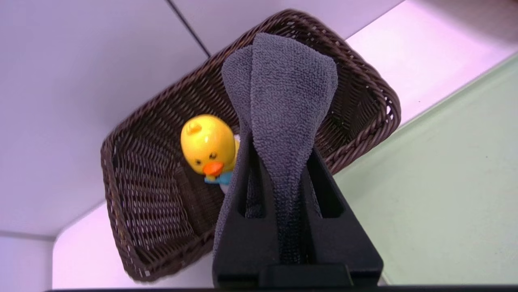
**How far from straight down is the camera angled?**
35 degrees

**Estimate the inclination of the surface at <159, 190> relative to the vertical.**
12 degrees

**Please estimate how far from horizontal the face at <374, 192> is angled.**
1 degree

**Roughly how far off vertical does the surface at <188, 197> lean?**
81 degrees

